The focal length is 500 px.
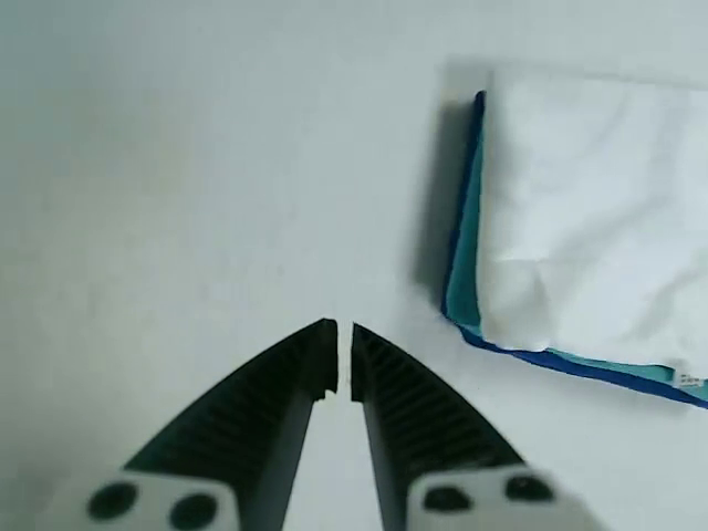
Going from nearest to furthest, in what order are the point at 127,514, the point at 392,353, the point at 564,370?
1. the point at 127,514
2. the point at 392,353
3. the point at 564,370

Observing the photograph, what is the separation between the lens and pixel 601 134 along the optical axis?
255mm

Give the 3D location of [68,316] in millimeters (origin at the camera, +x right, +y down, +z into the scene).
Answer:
(-161, 28, 272)

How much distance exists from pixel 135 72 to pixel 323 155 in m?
0.111

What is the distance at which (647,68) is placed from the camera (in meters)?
0.288

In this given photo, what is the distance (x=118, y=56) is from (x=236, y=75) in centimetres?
6.4

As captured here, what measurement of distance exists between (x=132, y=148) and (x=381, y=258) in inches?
5.86

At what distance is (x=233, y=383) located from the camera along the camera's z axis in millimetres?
106

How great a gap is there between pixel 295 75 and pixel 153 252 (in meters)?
0.125

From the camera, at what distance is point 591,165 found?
0.249 m

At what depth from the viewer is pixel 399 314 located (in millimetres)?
282

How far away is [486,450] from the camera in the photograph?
87 millimetres

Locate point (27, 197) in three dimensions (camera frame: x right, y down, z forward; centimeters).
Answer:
(-18.3, -3.7, 27.0)

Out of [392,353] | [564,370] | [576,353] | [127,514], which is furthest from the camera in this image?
[564,370]

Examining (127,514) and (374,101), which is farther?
(374,101)

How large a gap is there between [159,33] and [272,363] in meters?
0.237

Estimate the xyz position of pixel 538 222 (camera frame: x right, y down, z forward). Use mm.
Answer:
(81, -20, 233)

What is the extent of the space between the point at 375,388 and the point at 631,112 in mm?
232

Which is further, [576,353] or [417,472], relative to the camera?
[576,353]

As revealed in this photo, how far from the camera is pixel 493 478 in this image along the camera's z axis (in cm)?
7.9

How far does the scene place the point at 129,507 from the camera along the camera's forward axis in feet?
0.234

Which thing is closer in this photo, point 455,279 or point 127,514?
point 127,514

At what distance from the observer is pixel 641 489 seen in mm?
293
